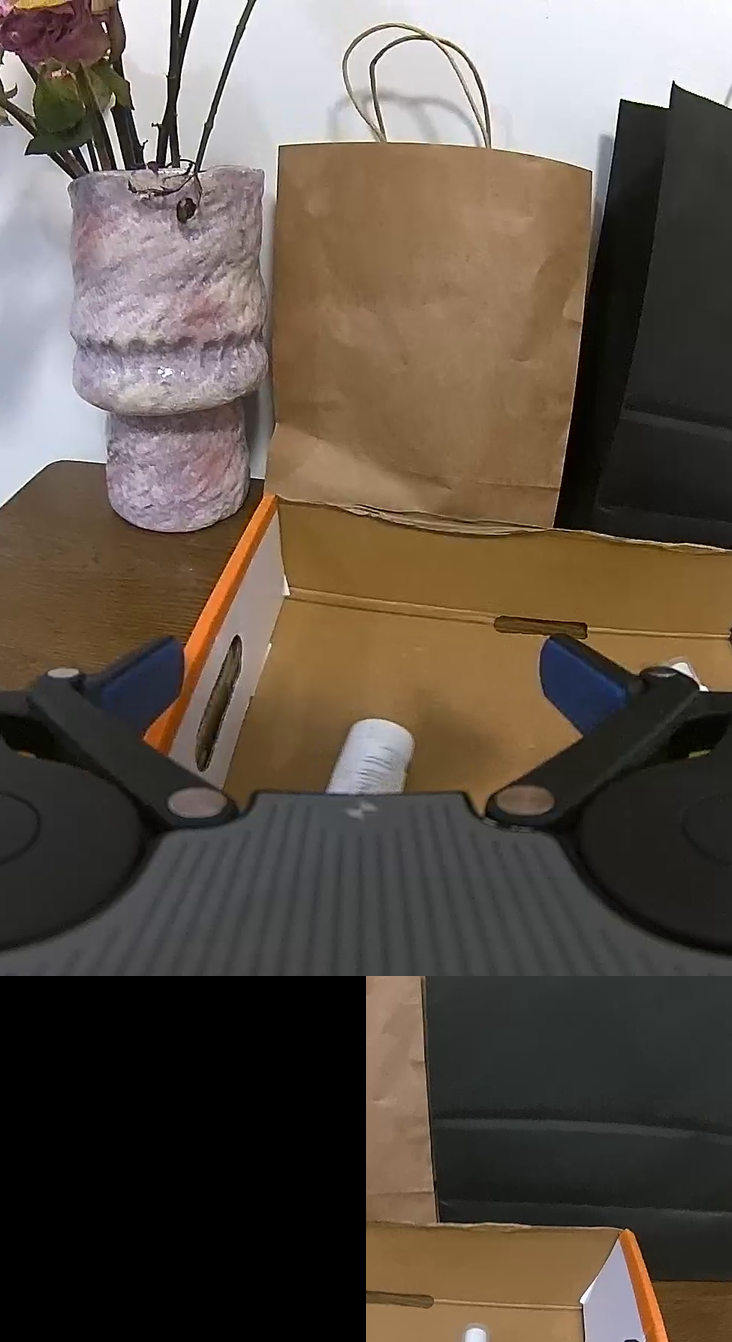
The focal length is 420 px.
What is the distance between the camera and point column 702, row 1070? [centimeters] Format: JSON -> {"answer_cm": 27.7}
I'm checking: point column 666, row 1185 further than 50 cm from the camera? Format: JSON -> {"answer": false}
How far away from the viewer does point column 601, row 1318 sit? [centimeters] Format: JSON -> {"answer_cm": 24.5}
